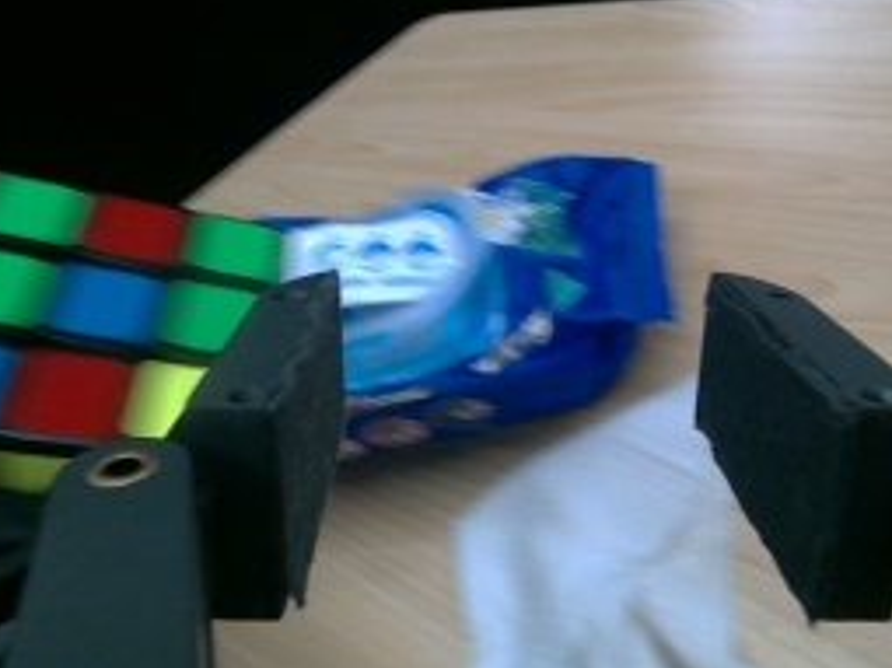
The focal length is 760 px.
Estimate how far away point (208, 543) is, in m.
0.068
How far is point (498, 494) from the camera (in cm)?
25.1
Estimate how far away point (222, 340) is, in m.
0.130
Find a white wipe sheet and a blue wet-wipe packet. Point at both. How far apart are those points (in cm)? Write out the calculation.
White wipe sheet: at (596, 561), depth ≈ 22.1 cm
Blue wet-wipe packet: at (508, 299), depth ≈ 27.9 cm
Difference across the image ≈ 7.9 cm
Depth difference = 27.9 − 22.1 = 5.8 cm
Straight-line distance = √(difference across the image² + depth difference²) = √(7.9² + 5.8²) = 9.8 cm
